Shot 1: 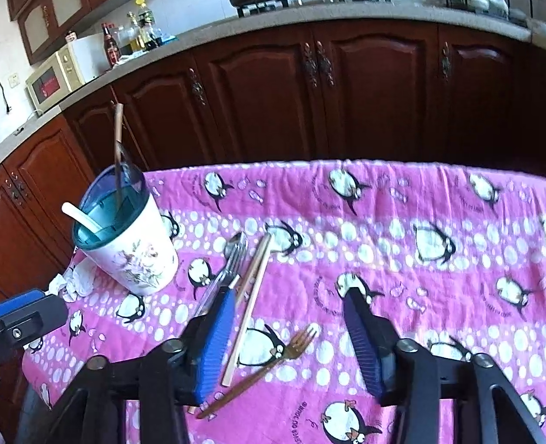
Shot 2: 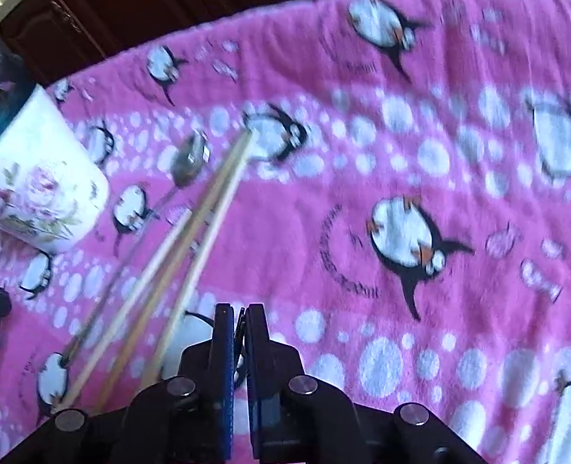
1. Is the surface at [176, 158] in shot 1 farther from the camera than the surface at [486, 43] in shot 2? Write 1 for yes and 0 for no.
1
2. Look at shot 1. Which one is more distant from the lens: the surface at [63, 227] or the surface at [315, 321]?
the surface at [63, 227]
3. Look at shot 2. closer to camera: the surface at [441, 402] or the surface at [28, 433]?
the surface at [441, 402]
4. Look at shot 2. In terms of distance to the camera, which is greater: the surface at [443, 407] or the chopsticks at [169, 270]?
the chopsticks at [169, 270]
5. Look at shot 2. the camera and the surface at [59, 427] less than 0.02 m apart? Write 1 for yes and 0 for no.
0
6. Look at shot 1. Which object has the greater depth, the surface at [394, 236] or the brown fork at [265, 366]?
the surface at [394, 236]
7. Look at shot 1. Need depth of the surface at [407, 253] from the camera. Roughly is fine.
0.29 m
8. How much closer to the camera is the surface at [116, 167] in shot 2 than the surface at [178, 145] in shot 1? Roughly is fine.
0.75 m
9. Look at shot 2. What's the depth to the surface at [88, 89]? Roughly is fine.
0.33 m
